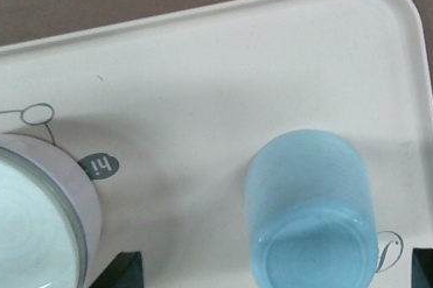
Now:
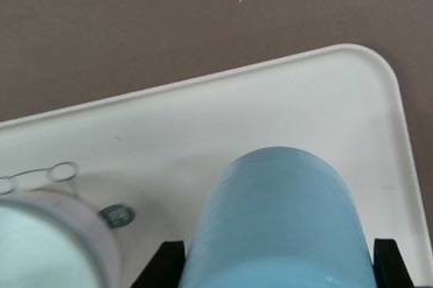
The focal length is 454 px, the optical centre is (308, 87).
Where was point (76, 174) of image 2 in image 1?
[53, 117]
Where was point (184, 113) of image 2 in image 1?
[177, 51]
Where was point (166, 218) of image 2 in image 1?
[154, 169]
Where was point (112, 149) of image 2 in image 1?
[94, 90]
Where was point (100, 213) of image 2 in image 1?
[81, 162]
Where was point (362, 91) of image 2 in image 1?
[380, 33]
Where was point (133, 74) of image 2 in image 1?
[119, 3]
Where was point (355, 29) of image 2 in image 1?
out of view
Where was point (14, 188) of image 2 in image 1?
out of view
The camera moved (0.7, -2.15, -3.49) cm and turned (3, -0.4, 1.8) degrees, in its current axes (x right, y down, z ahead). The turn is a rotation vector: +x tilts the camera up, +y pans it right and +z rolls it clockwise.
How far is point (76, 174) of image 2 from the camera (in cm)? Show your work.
Same point in image 1: (53, 117)
Lens distortion: small
Corrected for the turn = (53, 117) rotated by (-3, 0.4, -1.8) degrees = (57, 149)
Shift in y = 149 − 174 = -25 px
Pixels from centre = 149 − 87 = 62 px
Depth = (focal length × move down − pixels from centre × move ahead) / shift = (454 × (-2.15) − 62 × (-3.49)) / (-25) = (-976.1 − (-216.38)) / (-25) = -759.72 / (-25) = 30.4 cm
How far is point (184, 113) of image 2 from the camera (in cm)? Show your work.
Same point in image 1: (177, 51)
Lens distortion: small
Corrected for the turn = (177, 51) rotated by (-3, 0.4, -1.8) degrees = (180, 79)
Shift in y = 79 − 113 = -34 px
Pixels from centre = 79 − 87 = -8 px
Depth = (focal length × move down − pixels from centre × move ahead) / shift = (454 × (-2.15) − (-8) × (-3.49)) / (-34) = (-976.1 − 27.92) / (-34) = -1004.02 / (-34) = 29.5 cm
